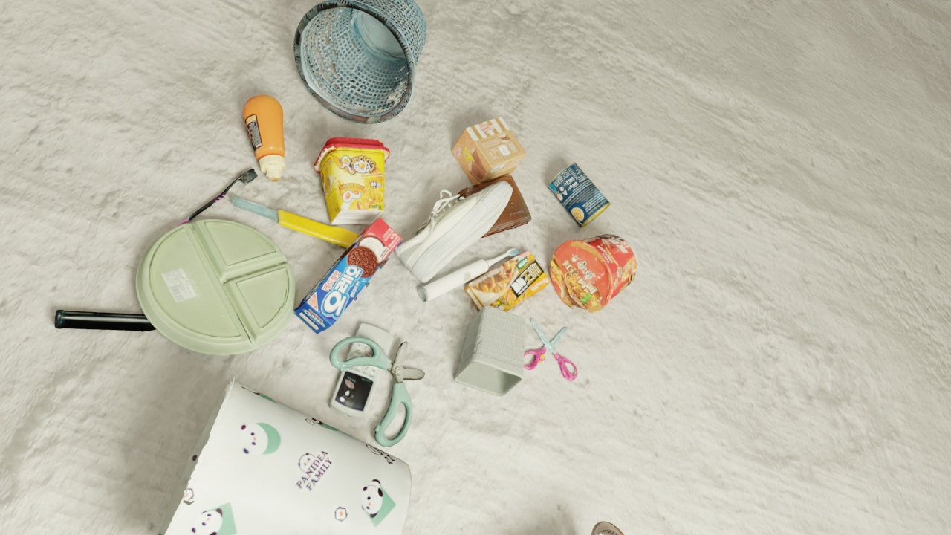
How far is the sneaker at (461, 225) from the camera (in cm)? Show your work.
Opposite edges: (404, 266), (506, 182)
Actual size across the view ~ 23.2 cm
Apparent size = sqrt((506 - 404)**2 + (266 - 182)**2) = 132 px
Focal length ~ 680 px
Depth = focal length * actual size / apparent size = 680 * 23.2 / 132 = 119.5 cm
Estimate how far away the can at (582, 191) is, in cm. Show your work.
Opposite edges: (559, 172), (597, 217)
Actual size across the view ~ 11.6 cm
Apparent size = sqrt((597 - 559)**2 + (217 - 172)**2) = 59 px
Depth = focal length * actual size / apparent size = 680 * 11.6 / 59 = 133.7 cm
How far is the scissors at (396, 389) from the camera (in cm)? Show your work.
Opposite edges: (345, 337), (403, 438)
Actual size across the view ~ 17.5 cm
Apparent size = sqrt((403 - 345)**2 + (438 - 337)**2) = 116 px
Depth = focal length * actual size / apparent size = 680 * 17.5 / 116 = 102.6 cm
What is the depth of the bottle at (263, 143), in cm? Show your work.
Opposite edges: (265, 95), (269, 180)
Actual size across the view ~ 14.3 cm
Apparent size = sqrt((269 - 265)**2 + (180 - 95)**2) = 85 px
Depth = focal length * actual size / apparent size = 680 * 14.3 / 85 = 114.4 cm
